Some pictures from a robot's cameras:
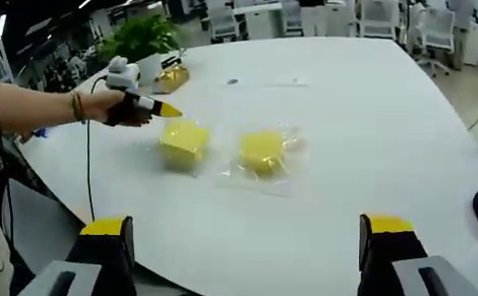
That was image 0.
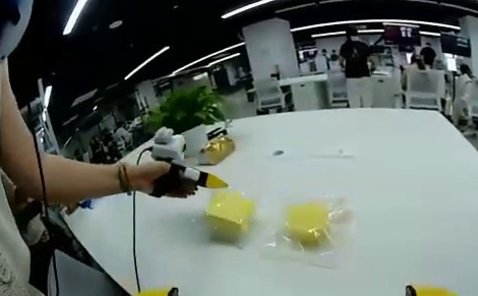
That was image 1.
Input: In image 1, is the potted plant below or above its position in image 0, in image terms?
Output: below
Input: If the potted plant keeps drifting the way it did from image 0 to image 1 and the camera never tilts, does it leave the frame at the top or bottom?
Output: bottom
